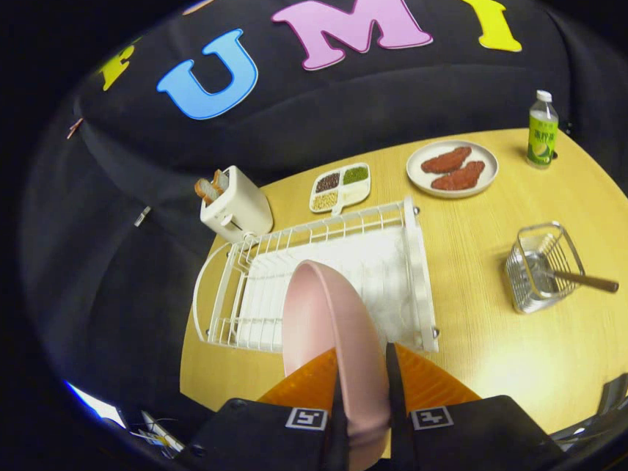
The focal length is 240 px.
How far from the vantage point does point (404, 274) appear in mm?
355

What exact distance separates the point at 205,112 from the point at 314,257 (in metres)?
0.624

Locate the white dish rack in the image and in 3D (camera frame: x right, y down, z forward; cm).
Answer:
(366, 263), at (8.9, 5.6, 40.3)

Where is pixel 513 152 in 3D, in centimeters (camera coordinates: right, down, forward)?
(45.9, -25.0, 39.8)

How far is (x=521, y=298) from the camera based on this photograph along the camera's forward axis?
218mm

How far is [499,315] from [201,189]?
656mm

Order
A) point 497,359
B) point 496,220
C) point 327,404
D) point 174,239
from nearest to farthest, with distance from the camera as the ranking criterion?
1. point 327,404
2. point 497,359
3. point 496,220
4. point 174,239

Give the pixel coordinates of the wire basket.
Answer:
(541, 267)

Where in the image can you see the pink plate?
[329, 329]

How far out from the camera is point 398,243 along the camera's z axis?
0.394 m

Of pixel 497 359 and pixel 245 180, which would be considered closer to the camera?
pixel 497 359

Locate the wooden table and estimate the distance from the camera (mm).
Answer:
(484,255), 311 mm

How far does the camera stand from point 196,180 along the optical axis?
843 mm

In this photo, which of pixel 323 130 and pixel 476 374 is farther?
pixel 323 130

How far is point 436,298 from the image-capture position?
0.313 m

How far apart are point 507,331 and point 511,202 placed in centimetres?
28.2

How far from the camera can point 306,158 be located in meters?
0.750

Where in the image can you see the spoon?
[582, 279]

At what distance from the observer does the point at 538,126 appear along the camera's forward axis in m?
0.264

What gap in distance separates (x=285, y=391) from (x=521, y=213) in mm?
464

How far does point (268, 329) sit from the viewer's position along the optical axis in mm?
425

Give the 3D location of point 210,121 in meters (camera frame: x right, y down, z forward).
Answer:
(-0.354, -0.410, 0.635)
